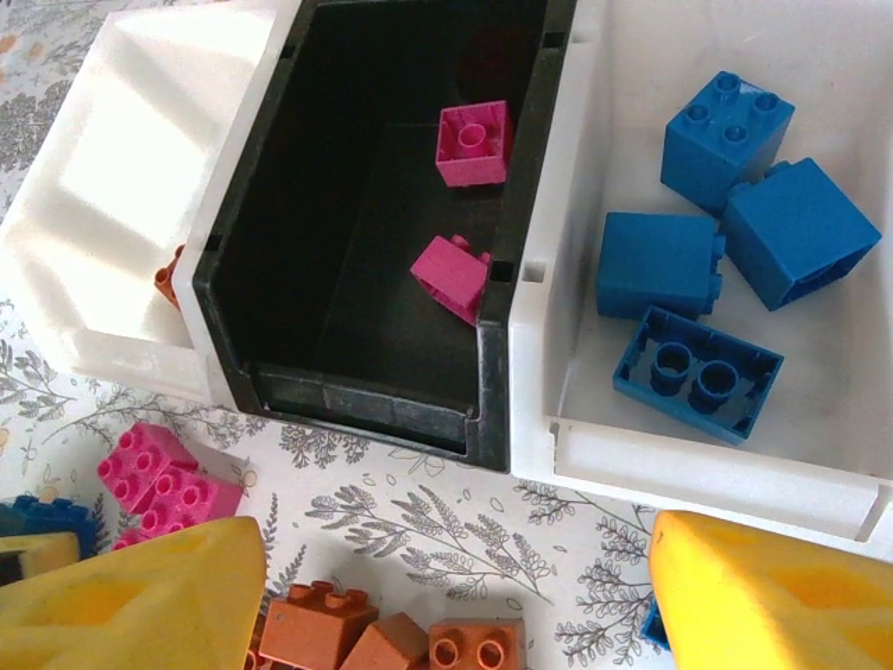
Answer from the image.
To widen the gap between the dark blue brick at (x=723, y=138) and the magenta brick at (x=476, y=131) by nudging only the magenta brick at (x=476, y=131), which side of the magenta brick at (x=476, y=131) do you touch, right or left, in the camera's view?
right
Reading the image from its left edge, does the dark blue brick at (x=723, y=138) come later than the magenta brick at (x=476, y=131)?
yes
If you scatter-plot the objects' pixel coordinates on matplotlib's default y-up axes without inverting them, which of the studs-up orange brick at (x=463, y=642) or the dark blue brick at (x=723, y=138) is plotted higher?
the studs-up orange brick
